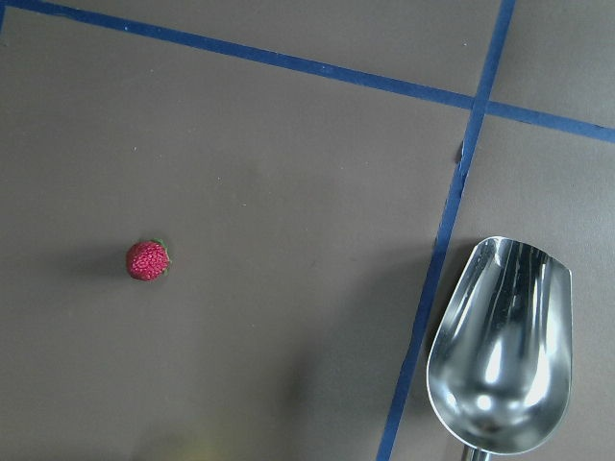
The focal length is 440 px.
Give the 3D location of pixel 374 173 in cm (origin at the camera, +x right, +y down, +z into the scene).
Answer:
(5.2, -4.4, 35.1)

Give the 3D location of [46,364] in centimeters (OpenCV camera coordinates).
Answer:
(-22.6, 11.7, 38.2)

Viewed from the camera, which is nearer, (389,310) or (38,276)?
(389,310)

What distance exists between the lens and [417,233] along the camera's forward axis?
35.0cm

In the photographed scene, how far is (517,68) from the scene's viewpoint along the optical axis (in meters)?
0.338

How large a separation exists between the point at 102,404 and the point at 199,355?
3.82 inches

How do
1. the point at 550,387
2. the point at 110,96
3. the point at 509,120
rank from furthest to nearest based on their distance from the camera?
the point at 110,96, the point at 509,120, the point at 550,387

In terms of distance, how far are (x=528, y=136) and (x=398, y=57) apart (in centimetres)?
11.7

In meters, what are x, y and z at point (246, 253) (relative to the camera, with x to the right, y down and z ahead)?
(-0.051, 0.020, 0.363)

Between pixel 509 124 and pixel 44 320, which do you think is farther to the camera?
pixel 44 320

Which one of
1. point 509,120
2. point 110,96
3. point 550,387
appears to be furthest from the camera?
point 110,96

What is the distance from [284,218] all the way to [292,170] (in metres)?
0.039

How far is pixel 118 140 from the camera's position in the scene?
0.369m

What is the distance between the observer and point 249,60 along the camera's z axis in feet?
1.168

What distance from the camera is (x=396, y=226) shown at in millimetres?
351

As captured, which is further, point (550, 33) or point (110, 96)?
point (110, 96)

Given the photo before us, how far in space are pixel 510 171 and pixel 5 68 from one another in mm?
424

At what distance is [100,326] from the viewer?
0.377 meters

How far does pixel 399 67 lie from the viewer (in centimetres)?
34.6

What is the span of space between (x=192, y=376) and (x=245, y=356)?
49 mm

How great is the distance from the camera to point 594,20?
33.1 centimetres

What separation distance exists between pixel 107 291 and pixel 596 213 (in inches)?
15.59

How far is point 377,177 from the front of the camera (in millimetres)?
351
